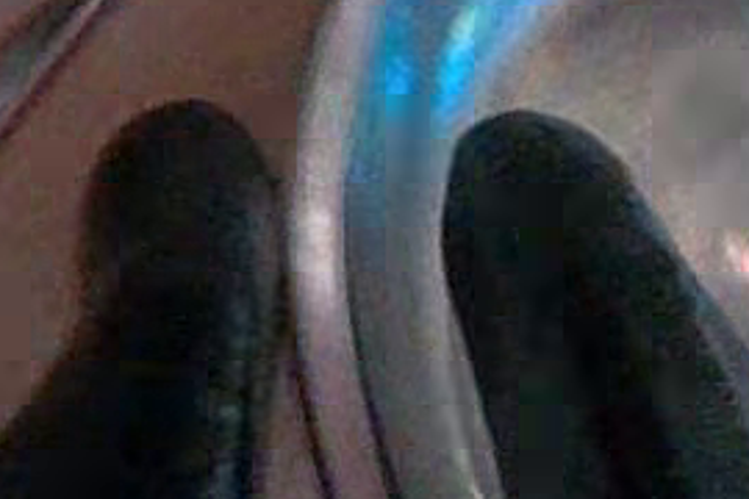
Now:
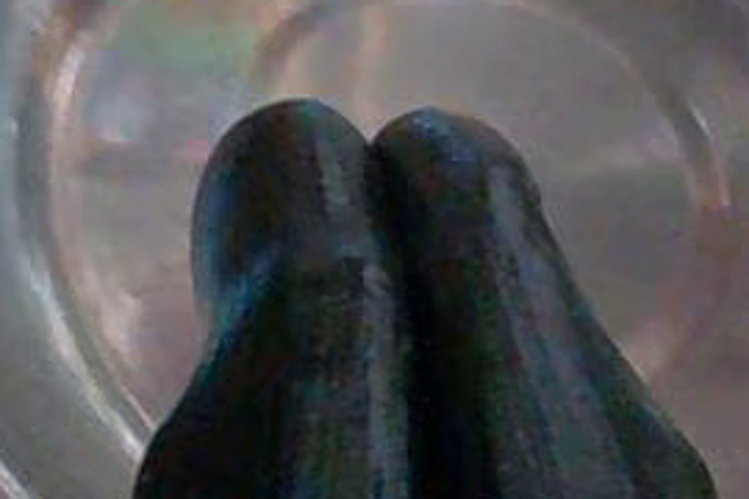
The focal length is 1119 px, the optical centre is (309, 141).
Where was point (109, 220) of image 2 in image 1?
hidden
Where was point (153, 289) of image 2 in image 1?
hidden
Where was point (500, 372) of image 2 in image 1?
on the gripper
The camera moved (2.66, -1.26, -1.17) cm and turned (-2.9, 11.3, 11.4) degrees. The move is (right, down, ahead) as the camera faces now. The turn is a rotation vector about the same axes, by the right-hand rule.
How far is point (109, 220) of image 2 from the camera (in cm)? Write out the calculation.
Match in image 1: hidden, so can't triangulate
Estimated depth ≈ 15.6 cm
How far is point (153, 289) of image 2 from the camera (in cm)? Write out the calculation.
Match in image 1: hidden, so can't triangulate
Estimated depth ≈ 15.1 cm
